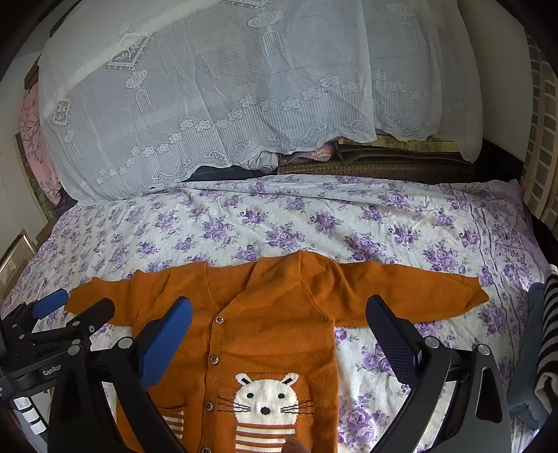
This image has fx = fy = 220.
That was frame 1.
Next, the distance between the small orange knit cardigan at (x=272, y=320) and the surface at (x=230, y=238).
Approximately 8.3 in

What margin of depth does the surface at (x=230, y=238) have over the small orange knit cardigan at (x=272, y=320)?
Approximately 6.2 in

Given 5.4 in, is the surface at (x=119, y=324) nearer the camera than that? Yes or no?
No

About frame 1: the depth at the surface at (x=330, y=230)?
Approximately 15.2 in

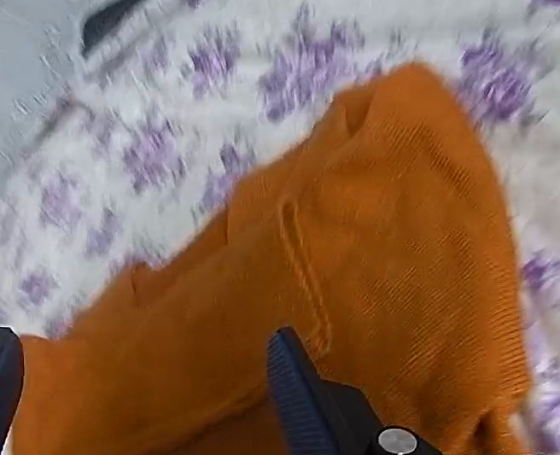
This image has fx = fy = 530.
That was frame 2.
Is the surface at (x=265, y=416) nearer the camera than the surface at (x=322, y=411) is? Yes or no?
No

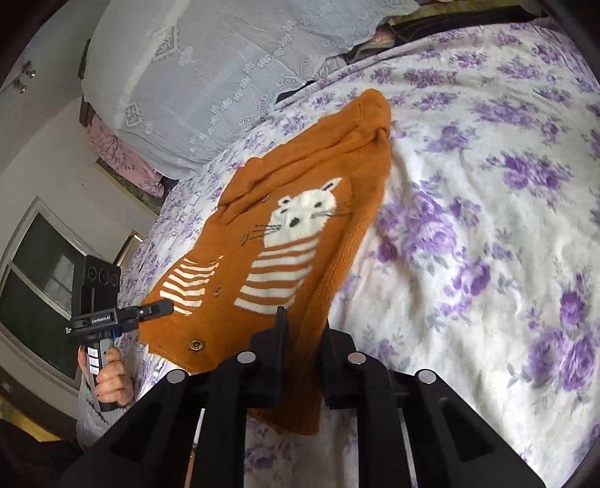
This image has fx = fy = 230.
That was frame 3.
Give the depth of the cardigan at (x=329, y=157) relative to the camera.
Approximately 9.0 in

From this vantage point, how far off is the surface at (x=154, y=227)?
Approximately 41.2 in

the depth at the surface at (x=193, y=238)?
Approximately 16.1 in

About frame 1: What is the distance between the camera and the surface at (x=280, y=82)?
Approximately 17.8 in

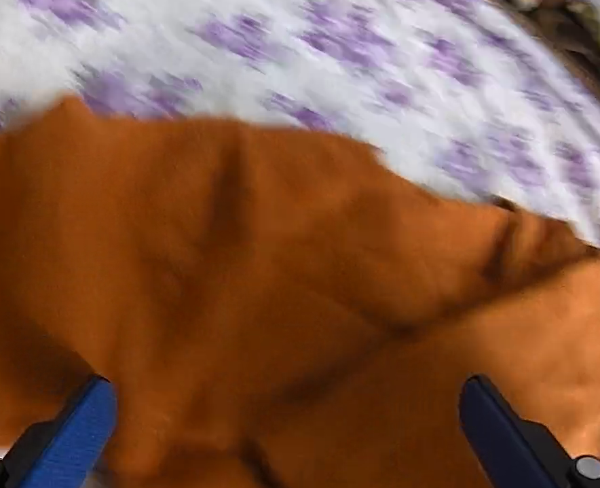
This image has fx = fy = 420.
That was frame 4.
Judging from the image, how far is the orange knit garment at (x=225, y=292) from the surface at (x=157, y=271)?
Approximately 1.0 in

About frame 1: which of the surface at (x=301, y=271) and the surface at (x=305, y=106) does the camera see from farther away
The surface at (x=305, y=106)

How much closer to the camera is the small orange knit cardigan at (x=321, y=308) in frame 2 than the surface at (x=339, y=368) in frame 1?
1.5 in

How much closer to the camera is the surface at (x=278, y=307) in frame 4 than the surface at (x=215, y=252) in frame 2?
3.7 in

